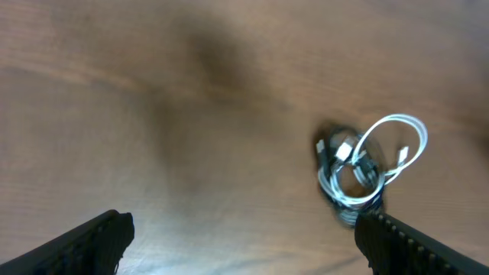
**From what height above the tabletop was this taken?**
29.1 cm

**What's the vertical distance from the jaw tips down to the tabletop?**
19.4 cm

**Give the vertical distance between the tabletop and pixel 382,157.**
0.0 cm

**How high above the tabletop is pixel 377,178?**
2.0 cm

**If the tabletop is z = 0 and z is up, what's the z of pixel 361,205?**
1.5 cm

